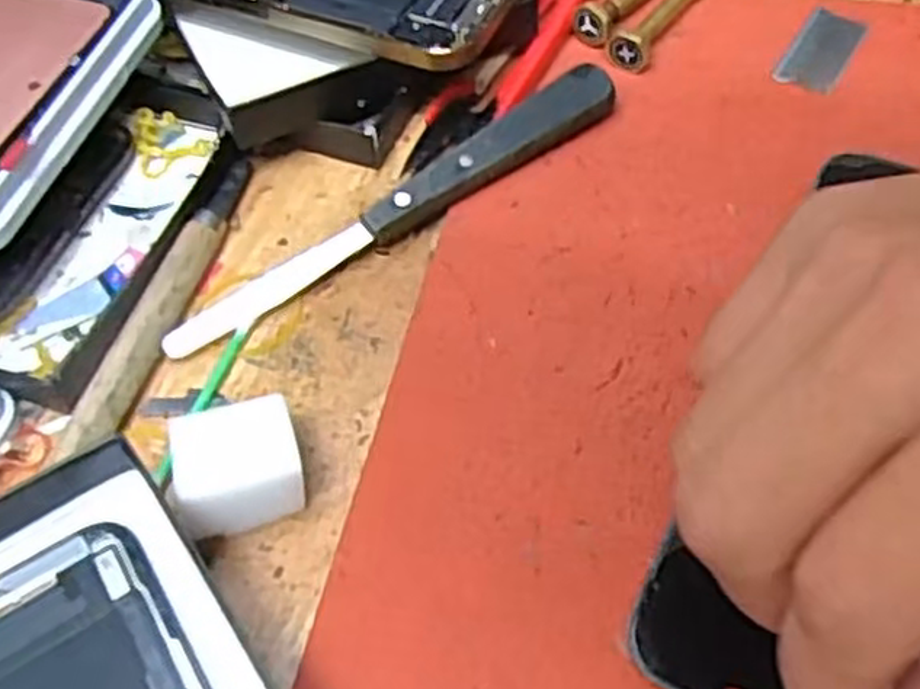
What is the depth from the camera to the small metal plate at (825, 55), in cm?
32.1
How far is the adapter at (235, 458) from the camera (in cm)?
23.2
